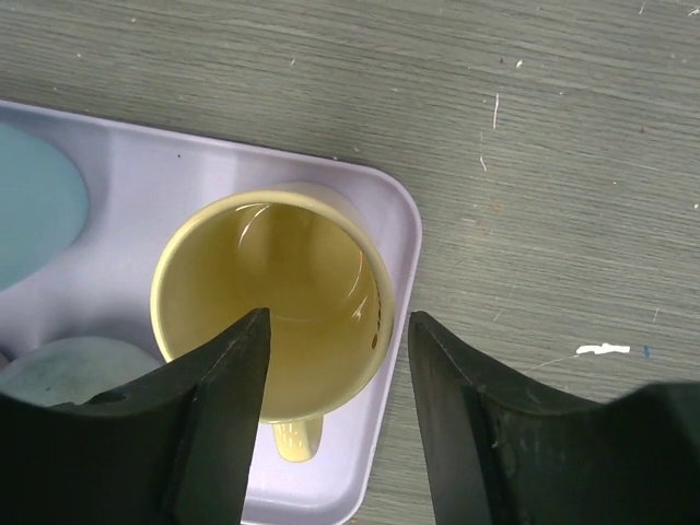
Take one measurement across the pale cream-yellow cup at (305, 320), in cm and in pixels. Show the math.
Physical size ≈ 7.8 cm
Edge pixels: (187, 222), (372, 376)
Size in pixels = √((372 − 187)² + (376 − 222)²) = 241 px
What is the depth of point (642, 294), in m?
0.240
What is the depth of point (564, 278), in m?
0.237
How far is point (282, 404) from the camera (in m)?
0.152
